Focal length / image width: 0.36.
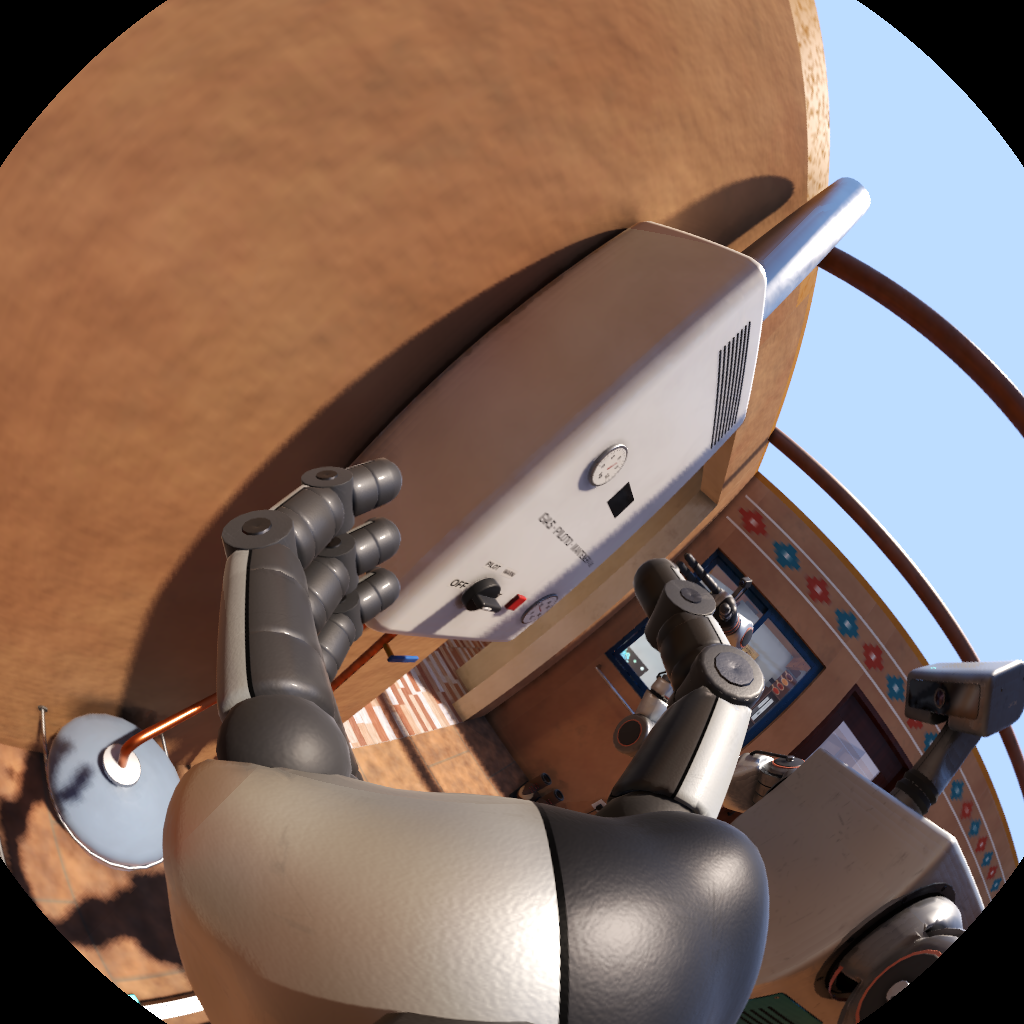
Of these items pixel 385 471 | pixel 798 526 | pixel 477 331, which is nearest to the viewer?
pixel 385 471

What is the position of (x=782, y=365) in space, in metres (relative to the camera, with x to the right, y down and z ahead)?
(1.044, -0.566, 1.094)

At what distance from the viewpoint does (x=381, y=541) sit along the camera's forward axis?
0.401ft

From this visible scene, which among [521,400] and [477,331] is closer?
[521,400]

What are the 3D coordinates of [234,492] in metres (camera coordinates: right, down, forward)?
(-0.312, -0.022, 0.337)

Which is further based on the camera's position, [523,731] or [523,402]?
[523,731]

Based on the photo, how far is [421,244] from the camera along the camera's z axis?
0.282m

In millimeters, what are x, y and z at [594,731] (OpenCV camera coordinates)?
(523, 1390, 2038)

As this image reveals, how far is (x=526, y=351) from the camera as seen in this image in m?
0.345

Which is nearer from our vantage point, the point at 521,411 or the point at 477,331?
the point at 521,411

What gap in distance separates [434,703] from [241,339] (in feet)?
7.372

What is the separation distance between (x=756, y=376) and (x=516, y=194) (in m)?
1.080

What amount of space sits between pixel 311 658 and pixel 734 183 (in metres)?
0.794

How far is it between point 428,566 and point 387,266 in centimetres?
28.1

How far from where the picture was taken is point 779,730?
155.9 centimetres

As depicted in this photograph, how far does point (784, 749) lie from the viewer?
1495 mm

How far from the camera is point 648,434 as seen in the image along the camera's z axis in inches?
14.06

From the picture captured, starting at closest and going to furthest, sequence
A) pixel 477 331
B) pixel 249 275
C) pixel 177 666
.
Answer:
pixel 249 275 → pixel 477 331 → pixel 177 666

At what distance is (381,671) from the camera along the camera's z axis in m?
0.876

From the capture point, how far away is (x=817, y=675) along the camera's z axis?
159.2 centimetres

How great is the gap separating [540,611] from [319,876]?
53.6 cm

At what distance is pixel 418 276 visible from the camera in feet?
1.002

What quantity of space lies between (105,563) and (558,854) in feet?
1.796
